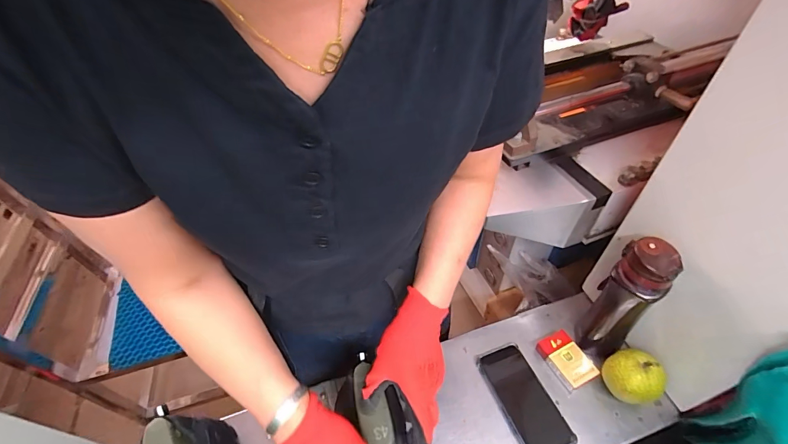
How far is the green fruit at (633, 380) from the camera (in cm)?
55.7
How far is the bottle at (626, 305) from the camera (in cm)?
54.8
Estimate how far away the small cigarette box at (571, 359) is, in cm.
61.0
